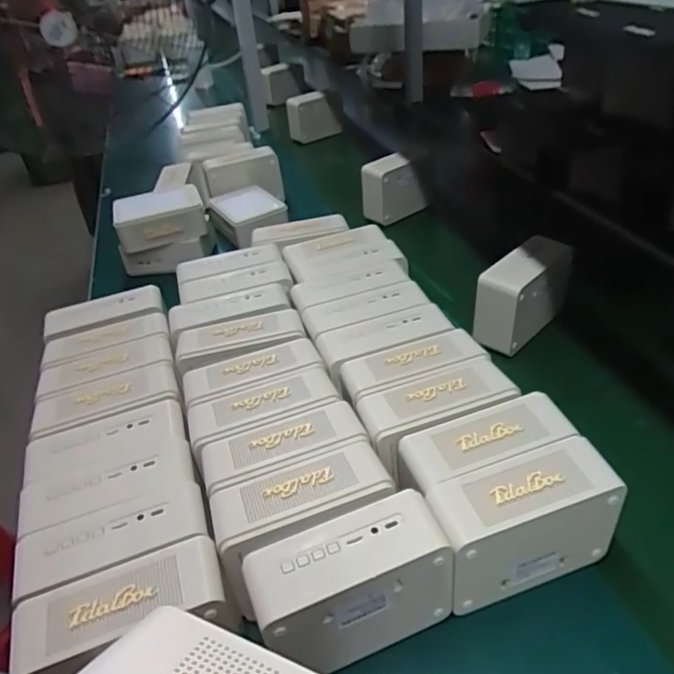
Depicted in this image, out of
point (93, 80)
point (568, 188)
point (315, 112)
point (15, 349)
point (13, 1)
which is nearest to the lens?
point (568, 188)

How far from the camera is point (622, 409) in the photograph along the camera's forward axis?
0.61m

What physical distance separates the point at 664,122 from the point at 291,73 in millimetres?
1124

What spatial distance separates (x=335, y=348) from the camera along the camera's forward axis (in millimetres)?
574

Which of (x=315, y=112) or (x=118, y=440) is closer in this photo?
(x=118, y=440)

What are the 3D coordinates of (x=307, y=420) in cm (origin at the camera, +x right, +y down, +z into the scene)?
(-2.6, 7.2, 49.7)

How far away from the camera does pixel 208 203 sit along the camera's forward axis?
3.341 feet

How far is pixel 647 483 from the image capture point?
0.52 meters

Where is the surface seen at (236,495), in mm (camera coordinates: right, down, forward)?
(-78, 123, 443)

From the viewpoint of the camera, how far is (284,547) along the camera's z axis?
39.5 centimetres

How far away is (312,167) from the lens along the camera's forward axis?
1.37 metres

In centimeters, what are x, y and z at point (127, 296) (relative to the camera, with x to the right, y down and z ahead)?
(-25.3, -4.8, 68.9)

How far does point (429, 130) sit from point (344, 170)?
1.170ft

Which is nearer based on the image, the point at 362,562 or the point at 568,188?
the point at 362,562

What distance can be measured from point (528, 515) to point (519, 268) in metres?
0.36

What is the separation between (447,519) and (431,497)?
2.3 centimetres

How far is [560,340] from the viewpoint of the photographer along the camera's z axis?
0.73 m

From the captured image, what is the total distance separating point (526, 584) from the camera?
17.83 inches

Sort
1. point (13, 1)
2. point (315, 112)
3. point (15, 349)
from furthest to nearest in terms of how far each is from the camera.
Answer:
1. point (15, 349)
2. point (315, 112)
3. point (13, 1)

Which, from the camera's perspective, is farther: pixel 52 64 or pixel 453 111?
pixel 52 64

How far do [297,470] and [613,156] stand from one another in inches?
26.94

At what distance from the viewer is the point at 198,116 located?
1.26m

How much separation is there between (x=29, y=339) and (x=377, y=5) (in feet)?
5.72
